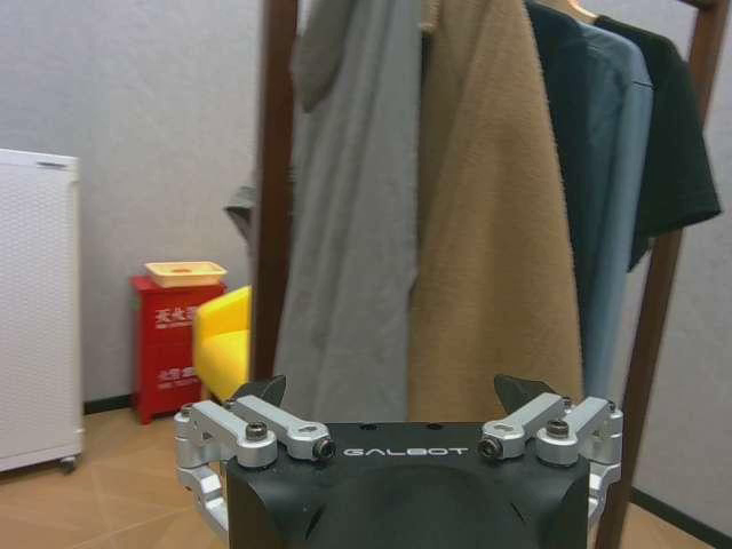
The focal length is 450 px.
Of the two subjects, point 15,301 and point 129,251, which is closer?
point 15,301

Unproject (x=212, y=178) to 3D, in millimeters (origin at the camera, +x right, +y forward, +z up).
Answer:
(-689, 1980, 449)

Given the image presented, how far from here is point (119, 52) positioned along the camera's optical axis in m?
1.73

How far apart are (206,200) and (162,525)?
127.7 centimetres

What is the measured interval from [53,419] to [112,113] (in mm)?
1157

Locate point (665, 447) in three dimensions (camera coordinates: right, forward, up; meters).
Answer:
(1.034, 1.554, -0.582)

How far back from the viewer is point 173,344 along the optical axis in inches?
68.42

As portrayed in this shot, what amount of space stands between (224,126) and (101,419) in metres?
1.33

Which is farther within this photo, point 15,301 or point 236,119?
point 236,119

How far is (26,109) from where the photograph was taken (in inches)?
64.75

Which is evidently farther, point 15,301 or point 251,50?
point 251,50

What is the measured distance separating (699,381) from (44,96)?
2521 millimetres

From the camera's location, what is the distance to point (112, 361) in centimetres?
183.0

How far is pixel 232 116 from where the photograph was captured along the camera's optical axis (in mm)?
1966

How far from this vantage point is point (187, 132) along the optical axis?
1.90 m

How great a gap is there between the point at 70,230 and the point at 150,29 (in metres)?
0.93

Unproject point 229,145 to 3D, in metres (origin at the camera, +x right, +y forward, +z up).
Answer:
(-0.614, 1.984, 0.597)

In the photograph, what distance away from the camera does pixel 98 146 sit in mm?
1768

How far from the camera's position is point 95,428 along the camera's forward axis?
1.73 meters

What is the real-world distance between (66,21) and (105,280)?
3.233ft

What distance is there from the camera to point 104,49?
1712mm
